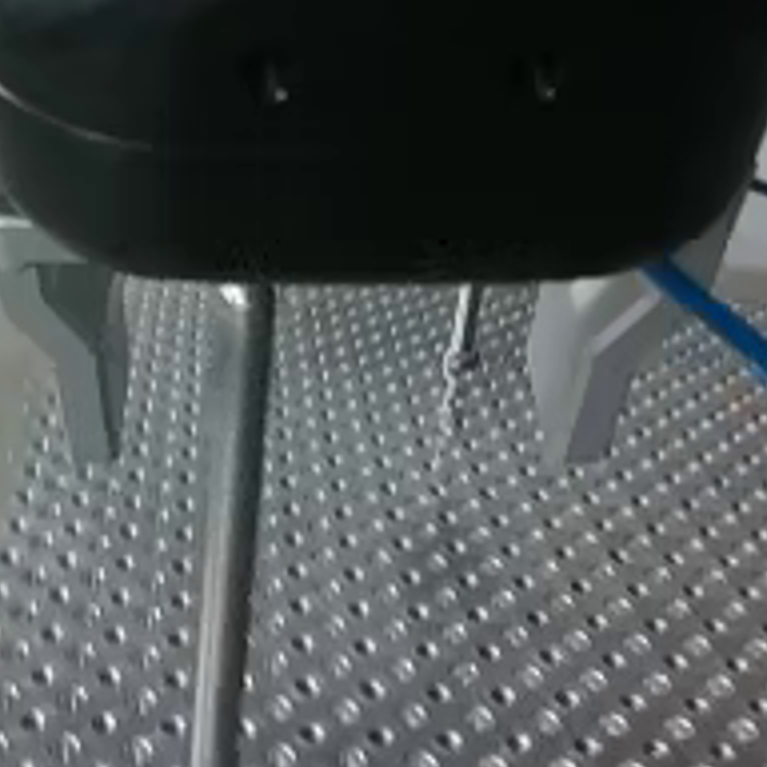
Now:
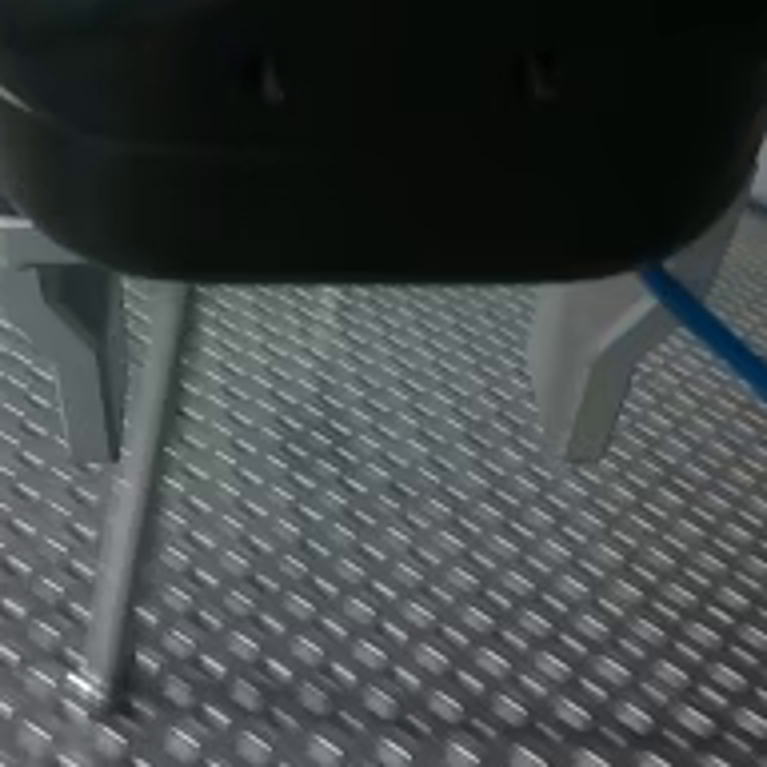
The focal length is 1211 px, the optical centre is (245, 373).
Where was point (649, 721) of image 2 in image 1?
out of view
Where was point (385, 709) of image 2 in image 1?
out of view
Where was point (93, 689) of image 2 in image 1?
out of view
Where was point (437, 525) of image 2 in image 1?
[572, 624]
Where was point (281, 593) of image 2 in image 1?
[400, 703]
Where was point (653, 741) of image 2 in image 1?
out of view
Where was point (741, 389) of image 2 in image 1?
out of view
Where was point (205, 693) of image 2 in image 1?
out of view
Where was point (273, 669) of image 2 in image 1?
out of view
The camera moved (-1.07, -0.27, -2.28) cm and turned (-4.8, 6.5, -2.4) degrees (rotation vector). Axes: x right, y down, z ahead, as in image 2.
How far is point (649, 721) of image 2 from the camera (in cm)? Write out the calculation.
Match in image 1: out of view, so can't triangulate
Estimated depth ≈ 37.1 cm
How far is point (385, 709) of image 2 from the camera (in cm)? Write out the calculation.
Match in image 1: out of view, so can't triangulate
Estimated depth ≈ 35.9 cm
